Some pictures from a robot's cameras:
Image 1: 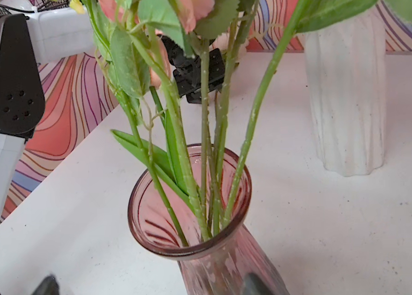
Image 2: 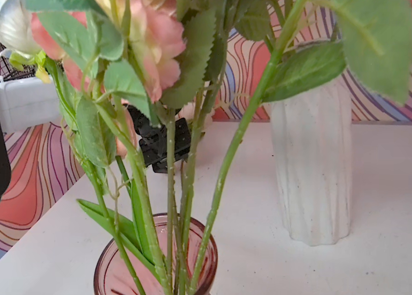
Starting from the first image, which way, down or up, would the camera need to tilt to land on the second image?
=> Up
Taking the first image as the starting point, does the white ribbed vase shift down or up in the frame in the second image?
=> Down
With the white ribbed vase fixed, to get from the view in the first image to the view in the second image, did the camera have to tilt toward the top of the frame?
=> Yes
